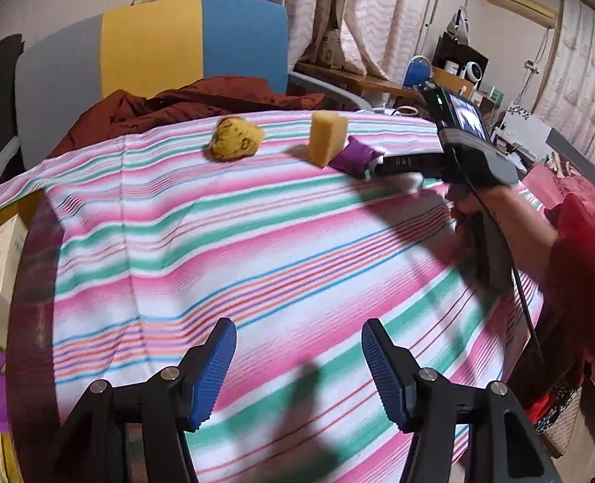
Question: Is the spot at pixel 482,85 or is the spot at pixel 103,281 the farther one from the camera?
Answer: The spot at pixel 482,85.

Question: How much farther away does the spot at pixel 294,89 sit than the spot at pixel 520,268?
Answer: About 0.841 m.

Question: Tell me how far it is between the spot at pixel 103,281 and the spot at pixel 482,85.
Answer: About 3.128 m.

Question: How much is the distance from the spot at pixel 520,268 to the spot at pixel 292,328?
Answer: About 0.217 m.

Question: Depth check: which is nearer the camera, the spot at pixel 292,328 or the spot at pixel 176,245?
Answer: The spot at pixel 292,328.

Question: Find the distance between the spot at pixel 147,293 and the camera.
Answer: About 0.161 m.

